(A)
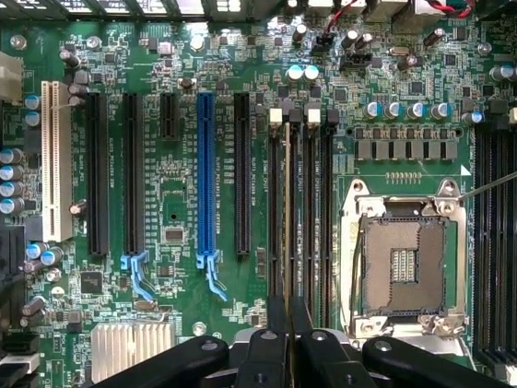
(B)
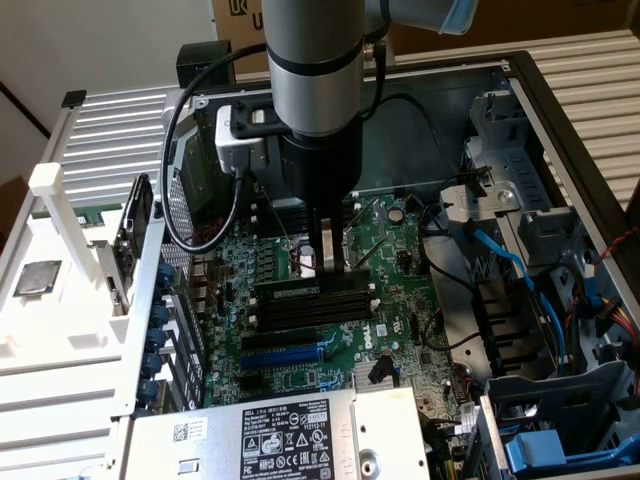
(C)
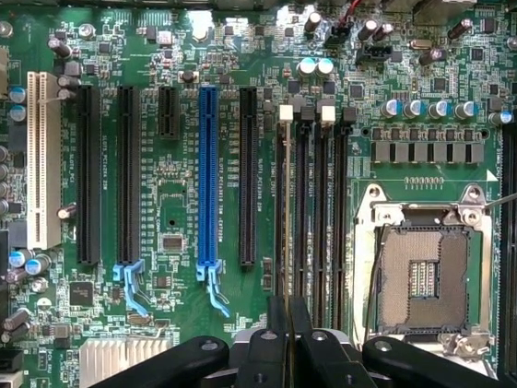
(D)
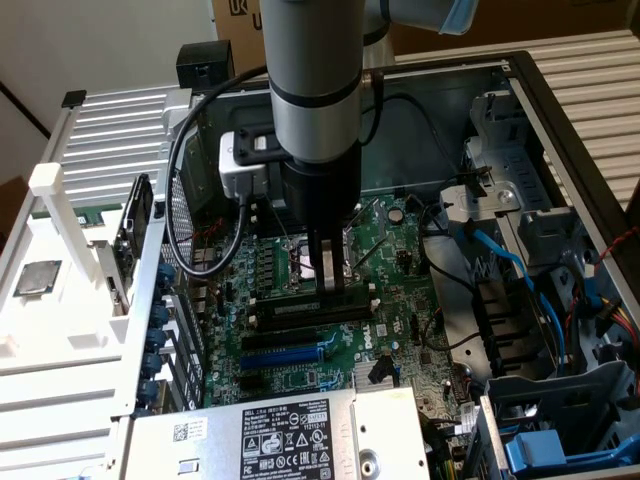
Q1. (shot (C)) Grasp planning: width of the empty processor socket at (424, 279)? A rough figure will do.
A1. Edge to edge, the empty processor socket at (424, 279) spans 48 mm.

